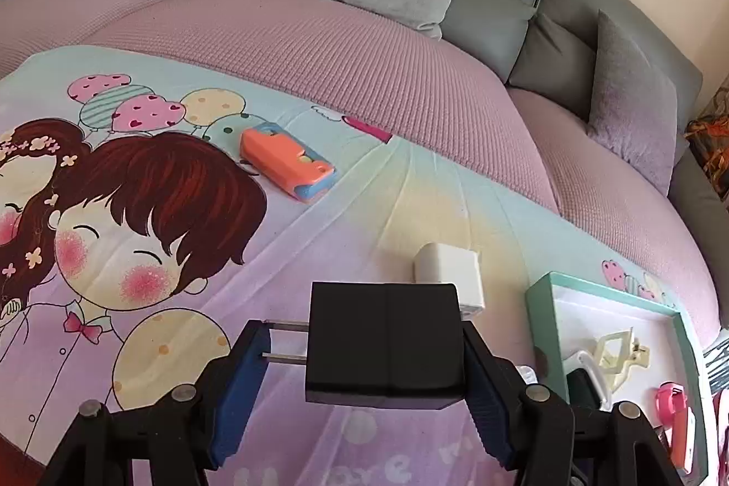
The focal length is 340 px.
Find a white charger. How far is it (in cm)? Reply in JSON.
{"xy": [436, 262], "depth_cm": 20.9}
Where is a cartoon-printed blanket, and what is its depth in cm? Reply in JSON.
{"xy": [99, 237], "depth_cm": 15.8}
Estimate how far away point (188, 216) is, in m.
0.190
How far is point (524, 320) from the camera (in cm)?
23.5
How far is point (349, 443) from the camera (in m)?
0.149
